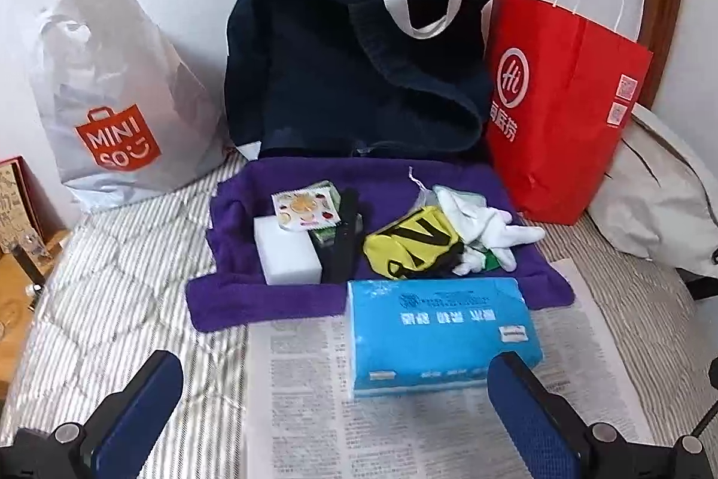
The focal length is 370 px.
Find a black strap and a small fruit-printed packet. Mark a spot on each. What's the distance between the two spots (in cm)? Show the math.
Black strap: at (344, 246), depth ≈ 37.6 cm
Small fruit-printed packet: at (303, 208), depth ≈ 39.2 cm
Difference across the image ≈ 6.1 cm
Depth difference = 39.2 - 37.6 = 1.6 cm
Total distance = √(difference across the image² + depth difference²) = √(6.1² + 1.6²) = 6.3 cm
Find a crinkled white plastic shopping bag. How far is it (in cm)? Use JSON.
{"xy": [120, 103], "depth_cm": 32.6}
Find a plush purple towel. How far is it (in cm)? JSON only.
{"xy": [234, 303], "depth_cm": 32.3}
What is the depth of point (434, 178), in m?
0.47
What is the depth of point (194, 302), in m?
0.32
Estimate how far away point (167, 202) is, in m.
0.46
